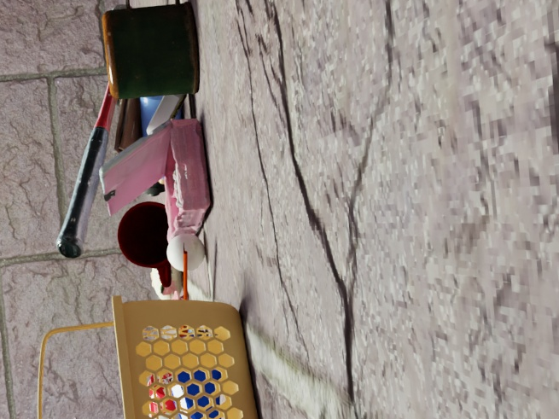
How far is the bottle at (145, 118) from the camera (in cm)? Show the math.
Edges: (162, 96), (162, 190)
Physical size ≈ 11.2 cm
Size in pixels = 190 − 96 = 94 px
Focal length ≈ 780 px
Distance from the camera = focal length × physical size / size in pixels = 780 × 11.2 / 94 = 92.9 cm
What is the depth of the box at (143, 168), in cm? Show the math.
Edges: (171, 119), (171, 237)
Physical size ≈ 12.5 cm
Size in pixels = 237 − 119 = 118 px
Distance from the camera = focal length × physical size / size in pixels = 780 × 12.5 / 118 = 82.6 cm
